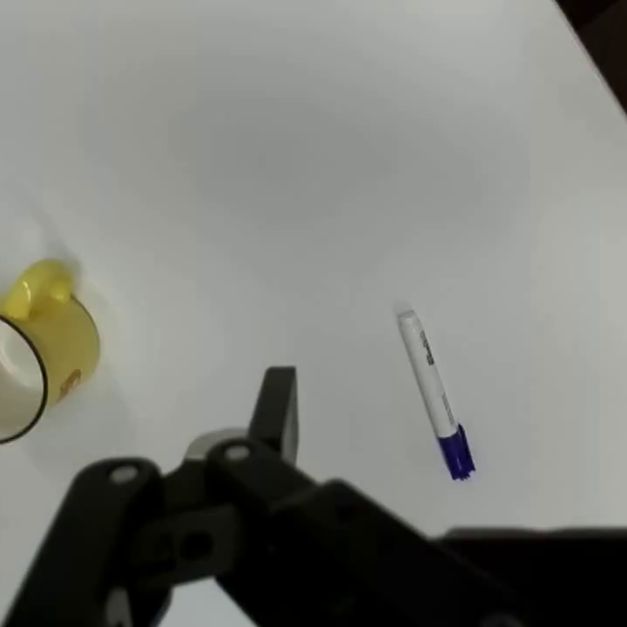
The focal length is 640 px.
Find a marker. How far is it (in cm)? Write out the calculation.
Pixel: (448, 429)
Opposite edges: (403, 306), (466, 478)
Span in the image = sqrt((466 - 403)^2 + (478 - 306)^2) = 183 px
True span ≈ 13.8 cm
Distance = focal length * true span / span in the image = 640 * 13.8 / 183 = 48.3 cm
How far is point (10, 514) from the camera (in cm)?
53.2
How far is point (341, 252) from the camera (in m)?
0.451
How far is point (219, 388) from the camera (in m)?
0.486
